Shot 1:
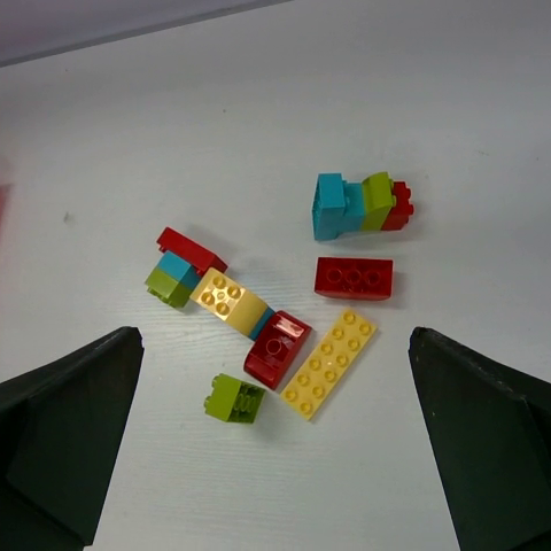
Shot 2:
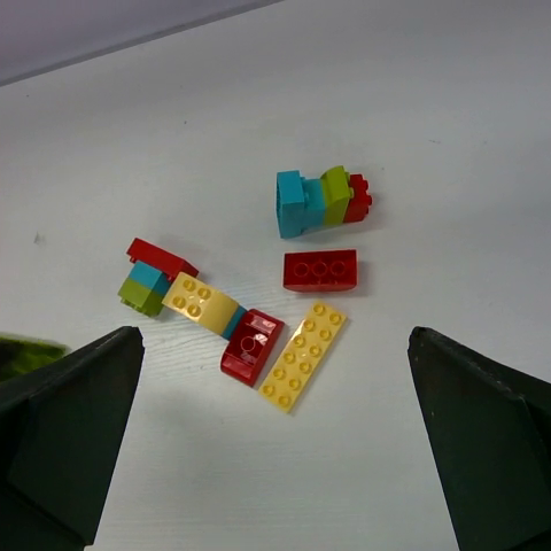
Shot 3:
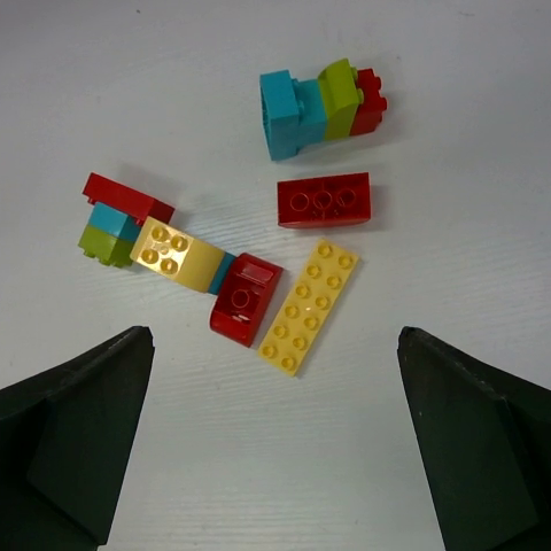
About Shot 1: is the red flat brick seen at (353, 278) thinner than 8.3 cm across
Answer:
yes
